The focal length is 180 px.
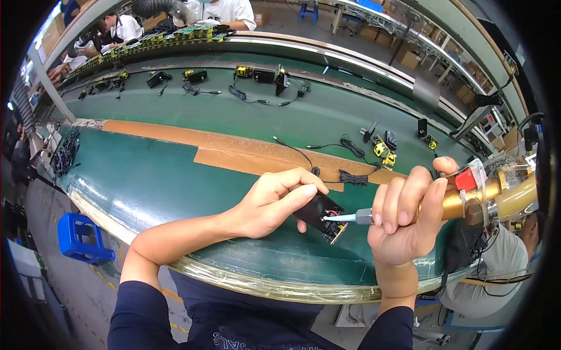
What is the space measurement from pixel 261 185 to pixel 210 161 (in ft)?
0.78

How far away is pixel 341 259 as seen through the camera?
0.33 m

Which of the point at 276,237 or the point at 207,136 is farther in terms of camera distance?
the point at 207,136

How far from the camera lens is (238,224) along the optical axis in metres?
0.21

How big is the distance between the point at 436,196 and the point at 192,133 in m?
0.49

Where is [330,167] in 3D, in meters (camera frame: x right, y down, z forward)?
(0.127, -0.011, 0.406)

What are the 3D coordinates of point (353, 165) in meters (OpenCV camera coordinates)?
(0.193, -0.017, 0.416)

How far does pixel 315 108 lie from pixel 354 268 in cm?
43.3

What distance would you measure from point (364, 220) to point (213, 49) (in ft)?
2.73

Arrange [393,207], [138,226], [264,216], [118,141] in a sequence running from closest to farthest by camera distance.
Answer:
[393,207] < [264,216] < [138,226] < [118,141]

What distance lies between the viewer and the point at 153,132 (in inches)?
16.80

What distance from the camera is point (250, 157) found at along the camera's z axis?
40.7 centimetres

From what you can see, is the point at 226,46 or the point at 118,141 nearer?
the point at 118,141

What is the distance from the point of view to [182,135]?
1.389 ft

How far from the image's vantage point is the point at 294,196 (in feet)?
0.65

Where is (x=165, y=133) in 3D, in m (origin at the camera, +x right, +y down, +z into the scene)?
(-0.309, -0.109, 0.426)

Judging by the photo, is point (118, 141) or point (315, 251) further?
point (118, 141)

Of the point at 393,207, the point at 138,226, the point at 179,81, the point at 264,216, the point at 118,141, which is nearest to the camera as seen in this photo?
the point at 393,207

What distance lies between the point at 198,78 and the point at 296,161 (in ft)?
1.48

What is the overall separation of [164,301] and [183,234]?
0.12 m

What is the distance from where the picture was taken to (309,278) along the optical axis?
0.31 meters

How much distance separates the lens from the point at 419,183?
11.1 centimetres

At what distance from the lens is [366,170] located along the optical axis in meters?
0.41
